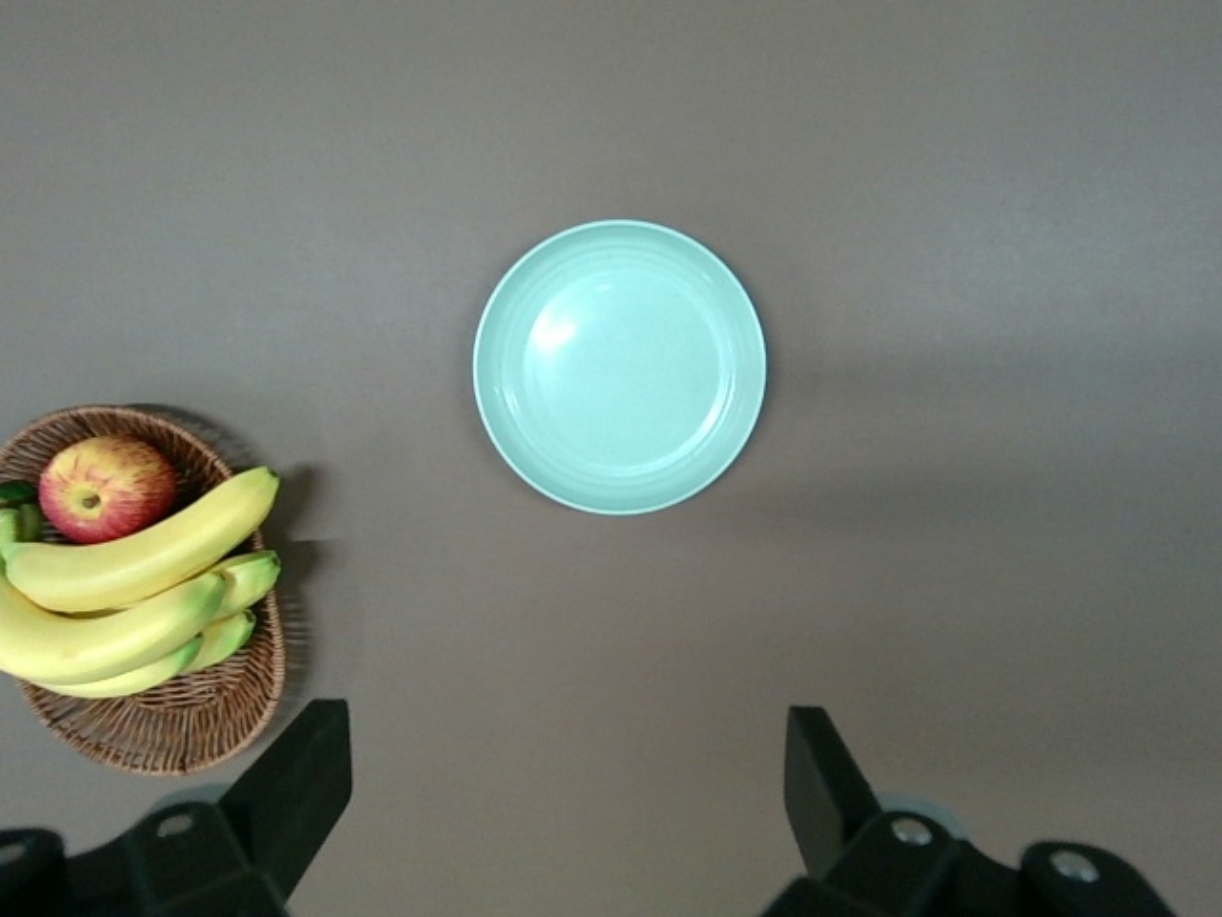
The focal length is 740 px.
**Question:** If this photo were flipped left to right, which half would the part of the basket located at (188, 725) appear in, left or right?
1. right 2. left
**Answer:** 1

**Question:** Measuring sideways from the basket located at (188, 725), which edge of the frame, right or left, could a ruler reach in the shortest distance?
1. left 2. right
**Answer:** 1

